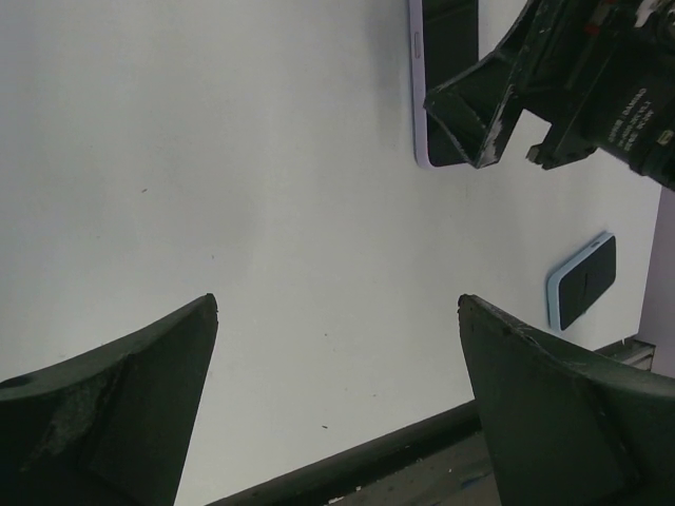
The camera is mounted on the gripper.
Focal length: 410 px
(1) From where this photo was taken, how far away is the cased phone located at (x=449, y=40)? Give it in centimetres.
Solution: approx. 33.1 cm
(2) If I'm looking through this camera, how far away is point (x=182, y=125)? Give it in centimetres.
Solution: approx. 23.7 cm
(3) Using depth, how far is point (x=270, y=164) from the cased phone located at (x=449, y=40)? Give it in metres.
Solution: approx. 0.186 m
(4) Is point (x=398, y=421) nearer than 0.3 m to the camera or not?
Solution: no
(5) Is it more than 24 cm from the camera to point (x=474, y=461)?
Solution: yes
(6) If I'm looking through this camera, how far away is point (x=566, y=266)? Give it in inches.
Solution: approx. 20.1 in
